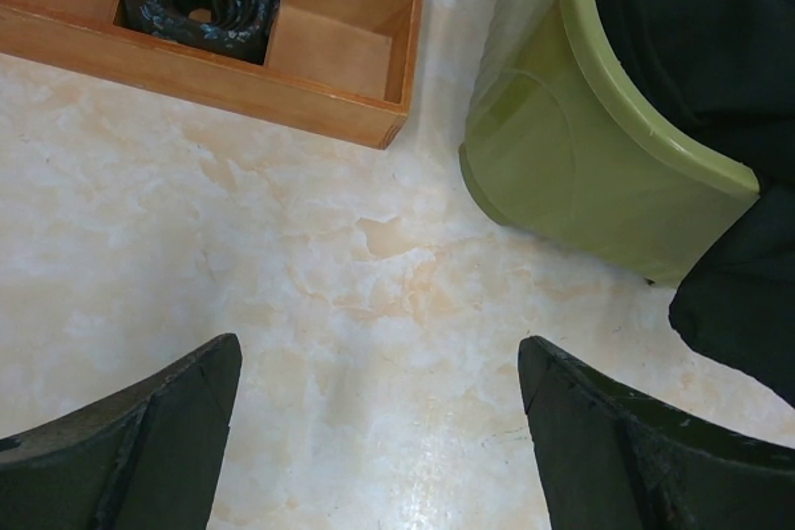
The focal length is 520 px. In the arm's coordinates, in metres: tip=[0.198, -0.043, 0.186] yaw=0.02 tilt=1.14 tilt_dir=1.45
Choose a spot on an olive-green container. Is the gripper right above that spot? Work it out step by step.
Olive-green container: pixel (572, 160)
Where the gripper would land: (300, 383)
Offset right in the image ≈ 0.119 m
Offset up in the image ≈ 0.107 m
Image right, in the arm's axes = (cos(yaw), sin(yaw)) = (cos(0.02), sin(0.02)) = (1.000, 0.020)
Image up, in the arm's axes = (-sin(yaw), cos(yaw)) = (-0.020, 1.000)
Move = offset right × image right + offset up × image up = 0.119 × (1.000, 0.020) + 0.107 × (-0.020, 1.000) = (0.117, 0.109) m
Target = tip + move = (0.198, -0.043) + (0.117, 0.109) = (0.315, 0.066) m
Distance to move = √(0.117² + 0.109²) = 0.160 m
Lined up (within 0.02 m)? 0.160 ≥ 0.02, so no
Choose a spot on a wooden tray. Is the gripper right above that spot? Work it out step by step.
Wooden tray: pixel (339, 102)
Where the gripper would land: (300, 383)
Offset right in the image ≈ 0.011 m
Offset up in the image ≈ 0.162 m
Image right, in the arm's axes = (cos(yaw), sin(yaw)) = (cos(0.02), sin(0.02)) = (1.000, 0.020)
Image up, in the arm's axes = (-sin(yaw), cos(yaw)) = (-0.020, 1.000)
Move = offset right × image right + offset up × image up = 0.011 × (1.000, 0.020) + 0.162 × (-0.020, 1.000) = (0.008, 0.162) m
Target = tip + move = (0.198, -0.043) + (0.008, 0.162) = (0.206, 0.119) m
Distance to move = √(0.008² + 0.162²) = 0.162 m
Lined up (within 0.02 m)? 0.162 ≥ 0.02, so no
